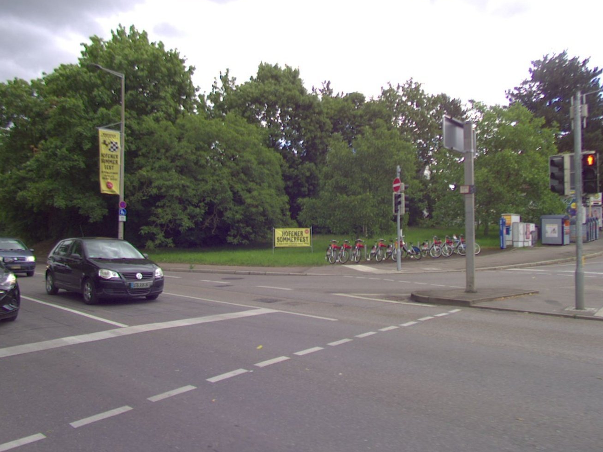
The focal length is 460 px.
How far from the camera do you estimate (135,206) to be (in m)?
30.0

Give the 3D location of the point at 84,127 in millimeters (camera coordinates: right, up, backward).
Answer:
(-13349, 5903, -27862)

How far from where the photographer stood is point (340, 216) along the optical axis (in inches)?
1024

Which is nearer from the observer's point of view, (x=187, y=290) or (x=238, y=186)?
(x=187, y=290)

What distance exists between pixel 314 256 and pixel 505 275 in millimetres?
9556

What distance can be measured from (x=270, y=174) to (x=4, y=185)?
63.6ft

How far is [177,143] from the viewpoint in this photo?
2826cm

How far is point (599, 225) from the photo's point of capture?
115ft

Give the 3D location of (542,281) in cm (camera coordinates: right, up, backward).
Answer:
(737, -167, -1429)

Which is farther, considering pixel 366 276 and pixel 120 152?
pixel 120 152

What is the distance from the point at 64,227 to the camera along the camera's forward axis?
127 feet

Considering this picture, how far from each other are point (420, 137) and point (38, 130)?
40.9m

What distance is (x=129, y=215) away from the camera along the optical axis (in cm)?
3025

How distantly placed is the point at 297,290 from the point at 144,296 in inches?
166

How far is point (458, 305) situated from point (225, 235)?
26.0 m

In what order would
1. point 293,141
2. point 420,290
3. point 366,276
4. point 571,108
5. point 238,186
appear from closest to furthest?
point 571,108, point 420,290, point 366,276, point 238,186, point 293,141

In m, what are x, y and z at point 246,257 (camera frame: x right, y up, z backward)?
(-2.77, -1.54, -23.15)

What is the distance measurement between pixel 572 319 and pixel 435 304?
8.65 ft

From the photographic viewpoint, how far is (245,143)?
97.8 ft

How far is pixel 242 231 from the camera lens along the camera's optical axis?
115ft

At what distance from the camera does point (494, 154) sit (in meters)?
33.1

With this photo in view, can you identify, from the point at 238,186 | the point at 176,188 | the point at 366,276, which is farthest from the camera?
the point at 176,188

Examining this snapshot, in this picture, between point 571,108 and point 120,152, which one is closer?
point 571,108
